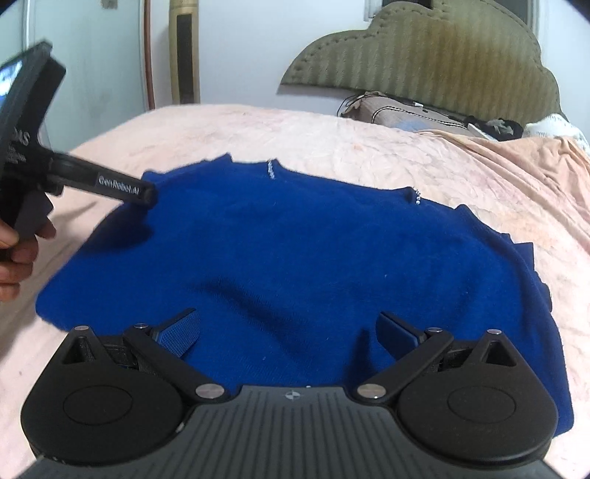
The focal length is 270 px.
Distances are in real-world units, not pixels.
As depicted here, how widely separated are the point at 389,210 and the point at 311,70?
1160 millimetres

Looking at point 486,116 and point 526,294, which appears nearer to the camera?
point 526,294

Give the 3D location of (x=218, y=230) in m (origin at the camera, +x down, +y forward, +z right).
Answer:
(-0.014, 0.229, -0.062)

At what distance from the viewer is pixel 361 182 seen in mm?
337

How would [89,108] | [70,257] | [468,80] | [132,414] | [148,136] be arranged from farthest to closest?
[468,80] > [89,108] > [148,136] > [70,257] > [132,414]

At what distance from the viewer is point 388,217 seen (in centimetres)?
26.8

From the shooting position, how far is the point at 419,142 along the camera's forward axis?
20.20 inches

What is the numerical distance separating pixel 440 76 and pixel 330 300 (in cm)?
145.0

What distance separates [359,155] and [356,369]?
0.338 metres

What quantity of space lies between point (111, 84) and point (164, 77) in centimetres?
35.7

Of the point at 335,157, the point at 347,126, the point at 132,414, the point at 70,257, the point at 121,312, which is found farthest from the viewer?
the point at 347,126

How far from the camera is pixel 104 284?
180 mm

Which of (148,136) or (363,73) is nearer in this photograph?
(148,136)

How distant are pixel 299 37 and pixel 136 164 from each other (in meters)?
1.142

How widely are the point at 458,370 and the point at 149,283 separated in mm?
199

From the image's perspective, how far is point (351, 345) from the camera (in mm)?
161

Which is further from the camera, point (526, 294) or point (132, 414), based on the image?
point (526, 294)

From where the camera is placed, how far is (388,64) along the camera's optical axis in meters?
1.059

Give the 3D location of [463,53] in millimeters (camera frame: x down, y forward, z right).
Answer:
(-989, 939, 881)

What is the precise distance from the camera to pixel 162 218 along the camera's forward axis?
0.775ft

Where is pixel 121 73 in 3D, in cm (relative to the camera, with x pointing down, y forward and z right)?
(-81.3, 91.9, -79.8)

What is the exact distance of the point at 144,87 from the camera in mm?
1147

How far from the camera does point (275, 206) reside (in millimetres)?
266
